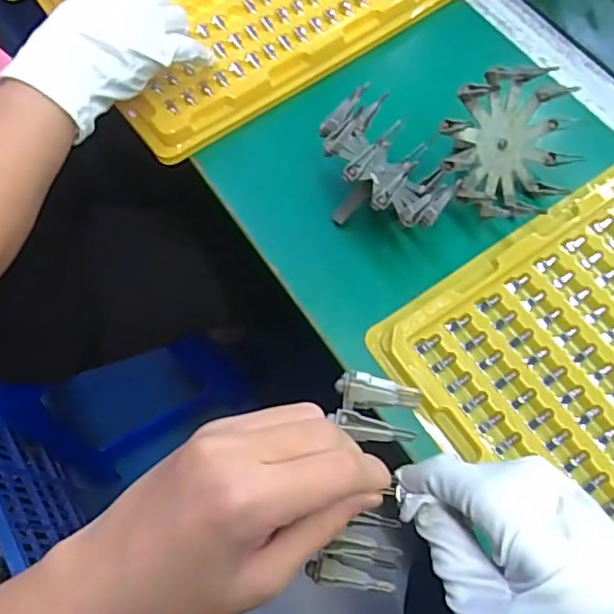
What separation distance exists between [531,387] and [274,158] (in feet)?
0.900

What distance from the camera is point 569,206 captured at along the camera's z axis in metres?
0.437

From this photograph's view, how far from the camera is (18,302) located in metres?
0.595

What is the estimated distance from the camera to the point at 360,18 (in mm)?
495

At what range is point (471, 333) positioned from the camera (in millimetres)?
408

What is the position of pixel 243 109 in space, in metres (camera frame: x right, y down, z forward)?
(-0.052, -0.162, 0.479)

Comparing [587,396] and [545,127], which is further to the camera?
[545,127]

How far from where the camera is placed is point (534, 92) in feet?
1.384

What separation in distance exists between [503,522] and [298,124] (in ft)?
1.231

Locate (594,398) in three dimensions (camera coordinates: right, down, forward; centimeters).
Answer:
(18.9, 6.0, 38.3)

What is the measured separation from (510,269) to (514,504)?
237 mm

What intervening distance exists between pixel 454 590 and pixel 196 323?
474 millimetres

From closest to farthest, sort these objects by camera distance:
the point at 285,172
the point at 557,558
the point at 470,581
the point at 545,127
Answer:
the point at 557,558 → the point at 470,581 → the point at 545,127 → the point at 285,172

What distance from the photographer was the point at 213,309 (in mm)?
650

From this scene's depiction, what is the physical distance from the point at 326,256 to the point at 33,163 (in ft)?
0.735

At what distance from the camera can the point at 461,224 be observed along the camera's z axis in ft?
1.473

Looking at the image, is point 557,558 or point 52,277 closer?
point 557,558

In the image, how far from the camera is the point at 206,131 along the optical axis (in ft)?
1.561

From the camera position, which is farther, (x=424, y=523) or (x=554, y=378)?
(x=554, y=378)

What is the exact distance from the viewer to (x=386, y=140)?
1.478ft

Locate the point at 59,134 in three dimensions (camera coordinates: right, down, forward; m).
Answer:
(-0.167, -0.117, 0.394)

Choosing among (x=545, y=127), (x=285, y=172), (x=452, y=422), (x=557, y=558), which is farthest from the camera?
(x=285, y=172)

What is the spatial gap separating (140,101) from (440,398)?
0.329 m
